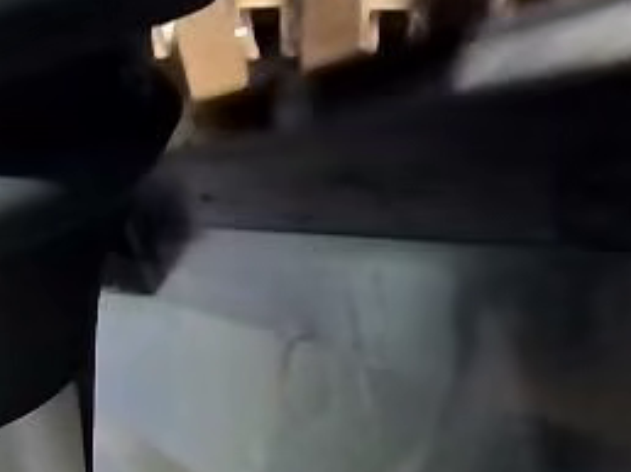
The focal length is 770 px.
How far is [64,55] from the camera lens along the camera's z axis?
0.054 meters

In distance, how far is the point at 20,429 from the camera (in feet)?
0.236

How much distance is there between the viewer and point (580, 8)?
0.102 meters

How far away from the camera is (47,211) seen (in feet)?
0.189

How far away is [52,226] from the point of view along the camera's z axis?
5.9 cm

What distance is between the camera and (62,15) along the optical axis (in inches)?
2.01
